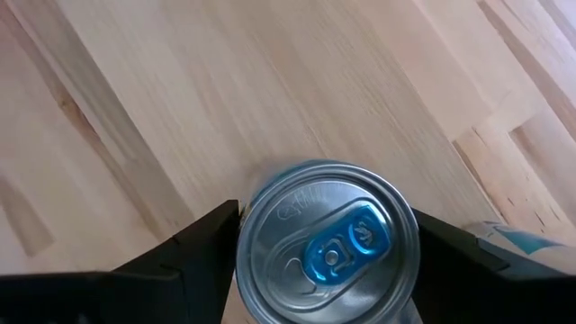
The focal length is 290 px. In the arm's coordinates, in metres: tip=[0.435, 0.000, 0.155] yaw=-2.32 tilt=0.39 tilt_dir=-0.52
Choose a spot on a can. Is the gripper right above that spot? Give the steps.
Can: pixel (325, 197)
Going straight down, the gripper lands at: (321, 211)
Gap right in the image ≈ 0.002 m
Gap up in the image ≈ 0.007 m
Image right, in the arm's axes = (cos(yaw), sin(yaw)) = (cos(-2.32), sin(-2.32)) = (-0.681, -0.732)
Image up, in the arm's axes = (-sin(yaw), cos(yaw)) = (0.732, -0.681)
Move = gap right · image right + gap up · image up = 0.002 · (-0.681, -0.732) + 0.007 · (0.732, -0.681) = (0.004, -0.006) m
Target = tip + move = (0.435, 0.000) + (0.004, -0.006) = (0.439, -0.006) m
Length of the move = √(0.004² + (-0.006)²) = 0.007 m
Lined up (within 0.02 m)? 0.007 < 0.02, so yes
